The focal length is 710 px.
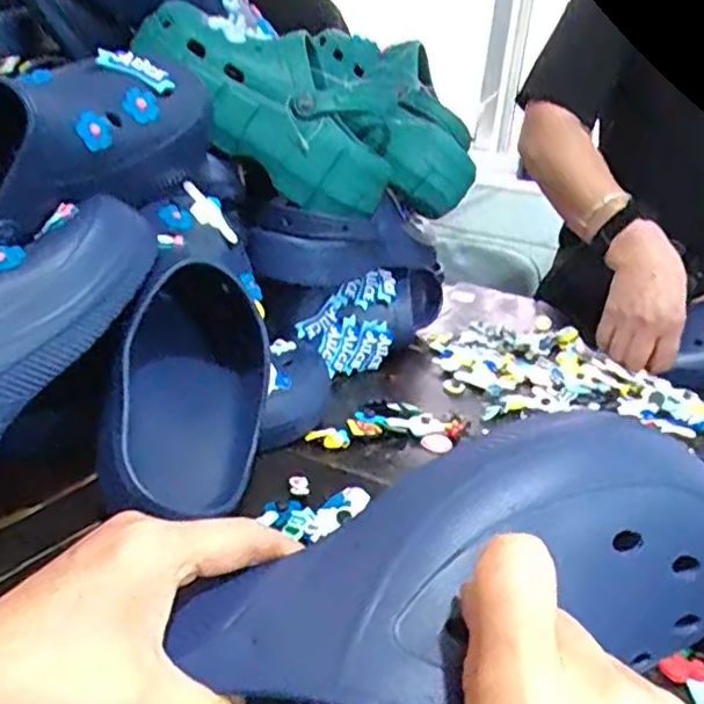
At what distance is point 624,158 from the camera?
2.911 ft

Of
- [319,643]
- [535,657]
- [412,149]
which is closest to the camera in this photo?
[535,657]

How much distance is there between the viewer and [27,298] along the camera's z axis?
1.379ft

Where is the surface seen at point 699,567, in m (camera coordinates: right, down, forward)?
(0.141, 0.087, 0.288)

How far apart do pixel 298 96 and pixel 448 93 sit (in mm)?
1308

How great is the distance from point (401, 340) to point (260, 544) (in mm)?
479

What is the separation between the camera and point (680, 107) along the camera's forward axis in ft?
2.808

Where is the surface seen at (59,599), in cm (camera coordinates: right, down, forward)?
(-9.9, 8.3, 23.8)

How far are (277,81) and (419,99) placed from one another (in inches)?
5.99

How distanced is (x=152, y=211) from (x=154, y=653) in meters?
0.375

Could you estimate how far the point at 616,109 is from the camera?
0.882 metres

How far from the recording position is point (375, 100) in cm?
65.1

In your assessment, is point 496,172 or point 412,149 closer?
point 412,149

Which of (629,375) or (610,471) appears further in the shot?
(629,375)

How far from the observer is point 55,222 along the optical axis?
1.520 feet

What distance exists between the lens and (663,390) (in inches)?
28.75

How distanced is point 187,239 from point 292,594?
0.341m

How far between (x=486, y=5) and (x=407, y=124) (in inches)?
52.53

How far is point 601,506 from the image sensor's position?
0.907ft

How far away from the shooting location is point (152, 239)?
482mm

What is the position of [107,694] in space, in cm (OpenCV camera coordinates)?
(-7.8, 10.9, 22.5)

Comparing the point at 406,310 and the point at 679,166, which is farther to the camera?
the point at 679,166

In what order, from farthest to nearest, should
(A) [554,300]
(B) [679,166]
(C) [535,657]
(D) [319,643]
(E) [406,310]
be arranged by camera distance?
(A) [554,300]
(B) [679,166]
(E) [406,310]
(D) [319,643]
(C) [535,657]
